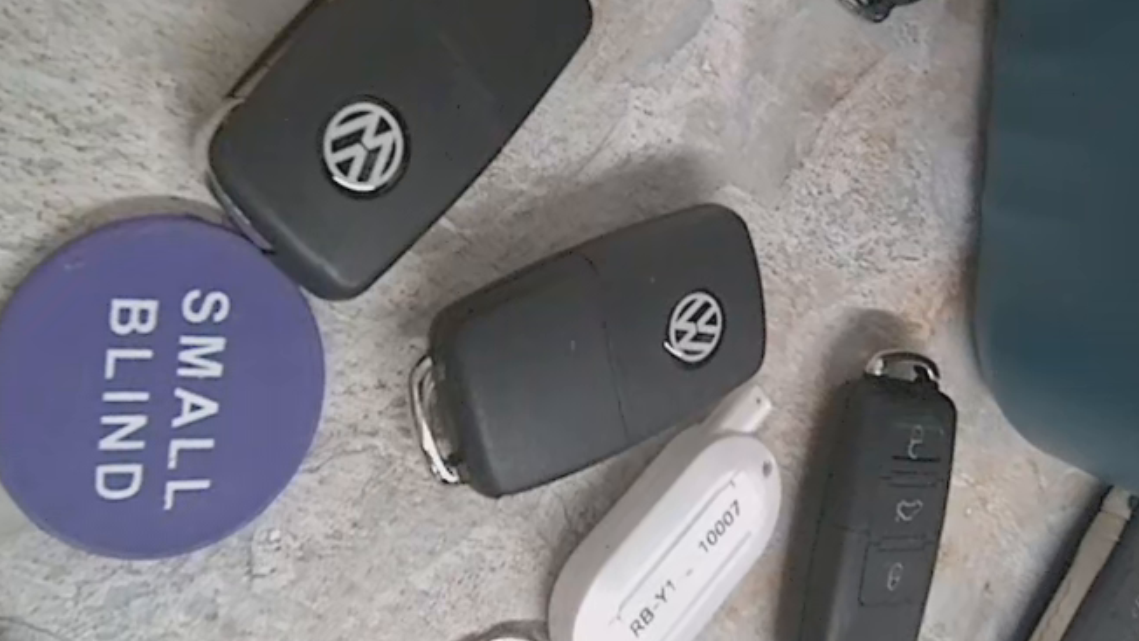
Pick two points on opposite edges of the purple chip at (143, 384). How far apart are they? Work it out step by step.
Real size: about 4.6 cm
Edge pixels: (31, 272), (266, 507)
Size in the image = sqrt((266 - 31)^2 + (507 - 272)^2) = 332 px
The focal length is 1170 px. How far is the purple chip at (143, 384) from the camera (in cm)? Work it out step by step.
Distance from the camera = focal length * real size / size in the image = 1170 * 4.6 / 332 = 16.2 cm
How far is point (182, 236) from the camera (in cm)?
16.6
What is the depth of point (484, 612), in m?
0.209
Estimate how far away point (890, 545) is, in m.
0.243
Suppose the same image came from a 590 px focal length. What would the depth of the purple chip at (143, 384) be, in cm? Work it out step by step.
Distance from the camera = focal length * real size / size in the image = 590 * 4.6 / 332 = 8.2 cm
